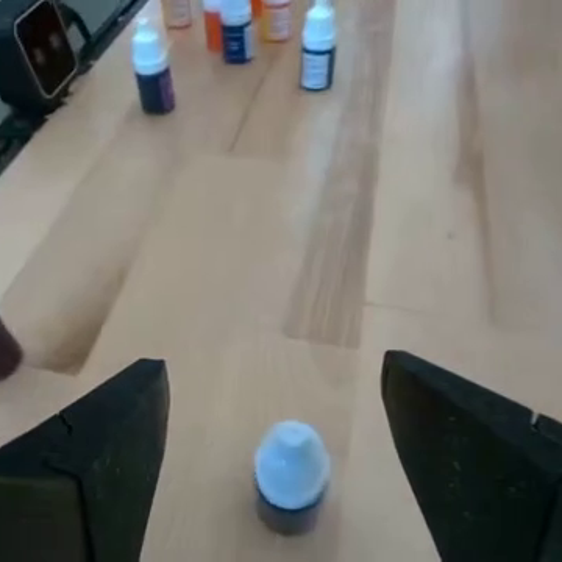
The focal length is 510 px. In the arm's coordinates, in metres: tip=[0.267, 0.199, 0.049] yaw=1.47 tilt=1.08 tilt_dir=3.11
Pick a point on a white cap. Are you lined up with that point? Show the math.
White cap: at (291, 458)
Going straight down, the gripper lands at: (281, 419)
Gap right in the image ~ 0.002 m
Gap up in the image ~ -0.009 m
Image right, in the arm's axes = (cos(yaw), sin(yaw)) = (cos(1.47), sin(1.47)) = (0.101, 0.995)
Image up, in the arm's axes = (-sin(yaw), cos(yaw)) = (-0.995, 0.101)
Move = gap right * image right + gap up * image up = 0.002 * (0.101, 0.995) + (-0.009) * (-0.995, 0.101) = (0.009, 0.001) m
Goal = tip + move = (0.267, 0.199) + (0.009, 0.001) = (0.276, 0.200) m
Length of the move = sqrt(0.009**2 + 0.001**2) = 0.009 m
Lined up (within 0.02 m)? 0.009 < 0.02, so yes
